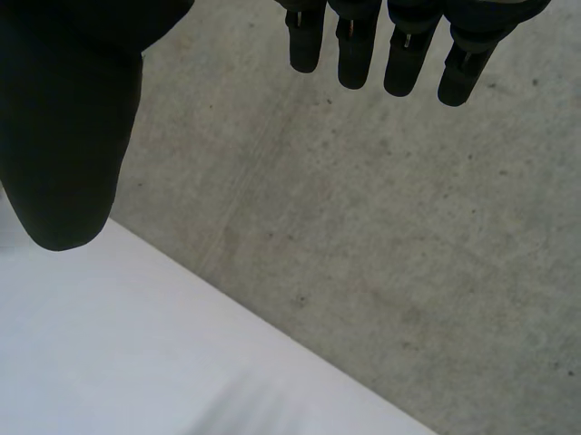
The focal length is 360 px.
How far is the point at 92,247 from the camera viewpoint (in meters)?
0.62

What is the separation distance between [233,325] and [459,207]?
17.12 inches

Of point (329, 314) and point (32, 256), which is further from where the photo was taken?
point (329, 314)

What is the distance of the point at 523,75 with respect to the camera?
0.57m

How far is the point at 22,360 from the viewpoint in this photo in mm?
344

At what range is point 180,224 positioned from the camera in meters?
0.74

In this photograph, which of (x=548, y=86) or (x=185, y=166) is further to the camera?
(x=185, y=166)

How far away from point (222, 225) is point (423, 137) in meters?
0.41

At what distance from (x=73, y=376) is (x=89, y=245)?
31.7 centimetres

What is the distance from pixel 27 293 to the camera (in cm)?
43.5

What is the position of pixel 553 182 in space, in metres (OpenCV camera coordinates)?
(0.426, -0.051, 0.567)

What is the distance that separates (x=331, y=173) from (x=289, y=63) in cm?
22.5

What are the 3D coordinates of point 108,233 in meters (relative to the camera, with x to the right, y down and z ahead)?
(-0.356, 0.037, 0.709)

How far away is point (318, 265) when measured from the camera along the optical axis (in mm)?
669

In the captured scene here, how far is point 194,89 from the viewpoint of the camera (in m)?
0.73

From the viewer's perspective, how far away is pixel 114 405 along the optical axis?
0.35 metres

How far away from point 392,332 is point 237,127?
48.3cm

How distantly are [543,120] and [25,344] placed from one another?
0.77 m

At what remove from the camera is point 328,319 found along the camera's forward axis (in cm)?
66.6

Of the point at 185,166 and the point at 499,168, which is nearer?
the point at 499,168

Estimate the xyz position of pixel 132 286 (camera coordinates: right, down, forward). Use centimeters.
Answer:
(-24.6, 11.5, 56.5)
